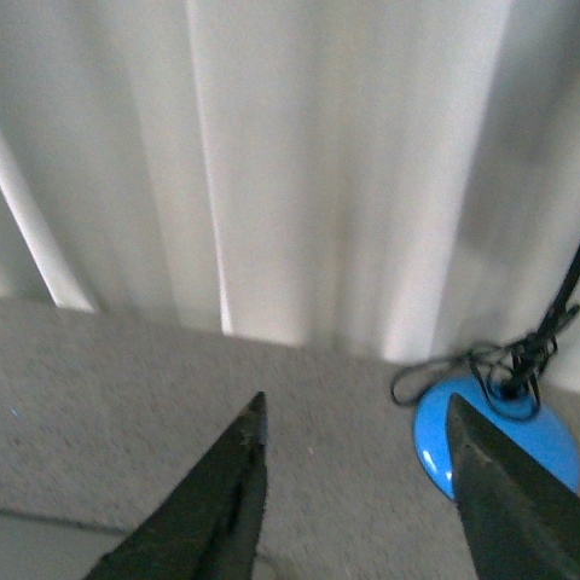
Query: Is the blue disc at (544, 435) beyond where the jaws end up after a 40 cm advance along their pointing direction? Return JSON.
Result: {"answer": false}
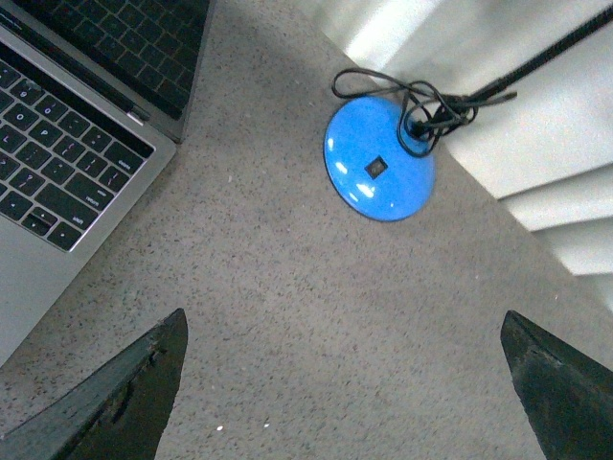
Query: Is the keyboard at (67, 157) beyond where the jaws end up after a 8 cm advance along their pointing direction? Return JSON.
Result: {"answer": true}
